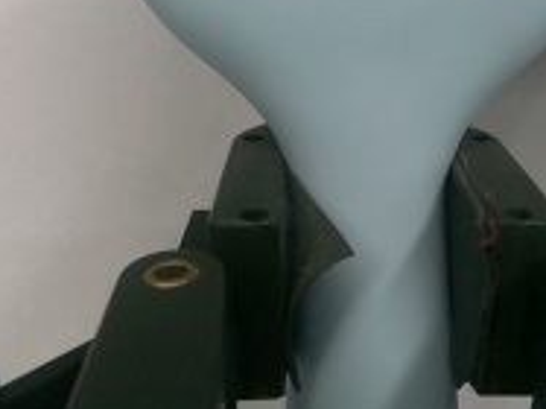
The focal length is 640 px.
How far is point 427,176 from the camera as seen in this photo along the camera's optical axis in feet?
0.293

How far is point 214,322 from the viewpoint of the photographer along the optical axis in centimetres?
6.8

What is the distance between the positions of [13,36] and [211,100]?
0.061 metres

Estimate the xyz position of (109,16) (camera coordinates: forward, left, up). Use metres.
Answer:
(0.190, 0.047, 0.055)

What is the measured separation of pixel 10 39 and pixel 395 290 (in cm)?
14.6

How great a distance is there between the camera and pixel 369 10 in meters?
0.074

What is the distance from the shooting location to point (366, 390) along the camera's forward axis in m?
0.090

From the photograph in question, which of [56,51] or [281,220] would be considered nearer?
[281,220]

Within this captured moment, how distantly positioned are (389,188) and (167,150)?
0.315 feet

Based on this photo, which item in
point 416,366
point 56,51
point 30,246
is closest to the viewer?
point 416,366

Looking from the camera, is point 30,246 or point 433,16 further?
point 30,246

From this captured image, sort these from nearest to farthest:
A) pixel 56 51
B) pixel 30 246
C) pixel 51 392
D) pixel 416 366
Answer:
pixel 51 392 < pixel 416 366 < pixel 30 246 < pixel 56 51

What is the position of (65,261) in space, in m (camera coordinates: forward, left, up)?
(0.164, 0.052, -0.014)

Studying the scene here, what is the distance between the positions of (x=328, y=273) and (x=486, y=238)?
2.7 centimetres

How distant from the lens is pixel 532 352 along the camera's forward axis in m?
0.081

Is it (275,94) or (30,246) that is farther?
(30,246)

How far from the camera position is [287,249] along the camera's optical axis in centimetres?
8.6

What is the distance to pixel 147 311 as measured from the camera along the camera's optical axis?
0.071 meters

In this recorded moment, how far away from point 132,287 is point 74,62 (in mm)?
126

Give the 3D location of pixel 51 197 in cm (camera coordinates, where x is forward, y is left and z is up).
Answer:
(17.1, 5.7, 0.2)

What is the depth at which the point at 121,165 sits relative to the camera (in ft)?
0.567

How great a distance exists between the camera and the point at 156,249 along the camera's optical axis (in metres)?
0.164

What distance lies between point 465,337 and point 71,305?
0.349ft
